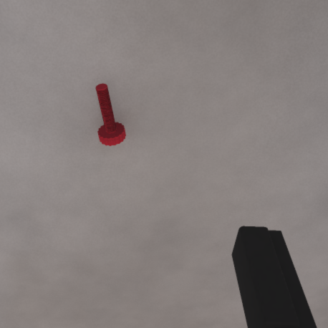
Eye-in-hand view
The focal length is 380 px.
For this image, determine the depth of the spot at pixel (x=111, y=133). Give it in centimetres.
Looks like 16.5 centimetres.
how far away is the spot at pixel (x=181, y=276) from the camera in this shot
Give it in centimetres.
Maybe 26.5 centimetres.
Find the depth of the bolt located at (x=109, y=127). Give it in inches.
I'd say 6.5 inches.
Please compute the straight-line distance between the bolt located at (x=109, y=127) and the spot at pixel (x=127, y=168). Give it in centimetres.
Looks like 3.3 centimetres.
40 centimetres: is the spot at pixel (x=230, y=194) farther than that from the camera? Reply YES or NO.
NO
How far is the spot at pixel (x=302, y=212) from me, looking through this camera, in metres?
Approximately 0.233 metres.
